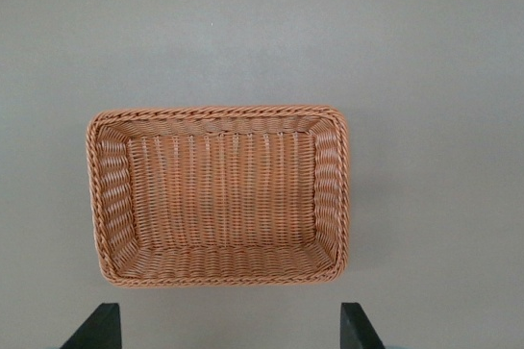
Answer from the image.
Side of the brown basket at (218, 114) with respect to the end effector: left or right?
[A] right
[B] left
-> B
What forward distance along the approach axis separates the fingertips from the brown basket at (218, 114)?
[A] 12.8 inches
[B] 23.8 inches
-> A
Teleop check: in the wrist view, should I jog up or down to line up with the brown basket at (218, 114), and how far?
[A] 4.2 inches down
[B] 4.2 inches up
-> B
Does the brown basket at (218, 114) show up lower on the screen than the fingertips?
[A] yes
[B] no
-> B
